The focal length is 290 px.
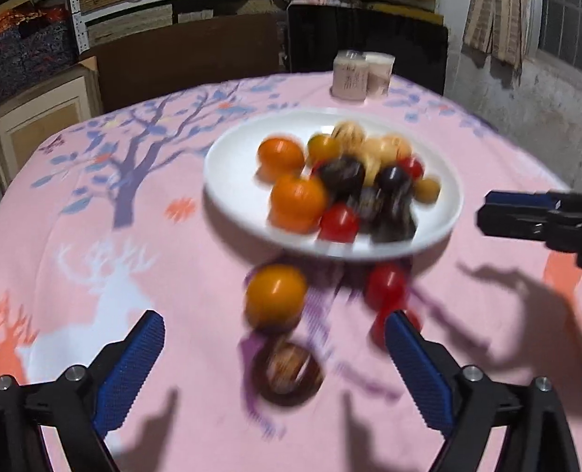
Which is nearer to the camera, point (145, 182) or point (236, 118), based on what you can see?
point (145, 182)

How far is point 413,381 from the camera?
84 mm

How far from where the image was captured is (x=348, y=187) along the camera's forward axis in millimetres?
225

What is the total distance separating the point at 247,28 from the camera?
1039 mm

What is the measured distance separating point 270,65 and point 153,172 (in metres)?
1.138

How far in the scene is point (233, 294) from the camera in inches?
7.97

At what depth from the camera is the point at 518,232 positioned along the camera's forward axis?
12.4 centimetres

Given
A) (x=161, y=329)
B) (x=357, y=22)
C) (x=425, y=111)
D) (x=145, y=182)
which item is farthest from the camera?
(x=357, y=22)

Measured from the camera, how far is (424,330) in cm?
18.4

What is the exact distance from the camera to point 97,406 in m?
0.055

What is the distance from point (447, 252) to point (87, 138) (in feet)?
1.835

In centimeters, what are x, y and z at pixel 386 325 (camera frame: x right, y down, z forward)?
(4.1, 3.7, 11.3)

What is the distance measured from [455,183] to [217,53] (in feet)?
3.979

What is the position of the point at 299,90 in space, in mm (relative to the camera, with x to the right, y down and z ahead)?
(19, -286, 518)

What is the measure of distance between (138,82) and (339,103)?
1.006 metres

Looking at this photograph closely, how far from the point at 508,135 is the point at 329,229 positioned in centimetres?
165.4

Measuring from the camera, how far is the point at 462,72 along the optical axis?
4.341 feet

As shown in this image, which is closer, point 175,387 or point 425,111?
point 175,387

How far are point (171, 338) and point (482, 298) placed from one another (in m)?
0.243

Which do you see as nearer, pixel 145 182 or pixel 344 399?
pixel 344 399

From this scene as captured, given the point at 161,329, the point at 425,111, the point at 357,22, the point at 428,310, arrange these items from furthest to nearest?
the point at 357,22, the point at 425,111, the point at 428,310, the point at 161,329

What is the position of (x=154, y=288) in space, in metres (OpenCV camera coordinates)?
(-0.105, 0.041, 0.202)

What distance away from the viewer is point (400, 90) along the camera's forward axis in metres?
0.556
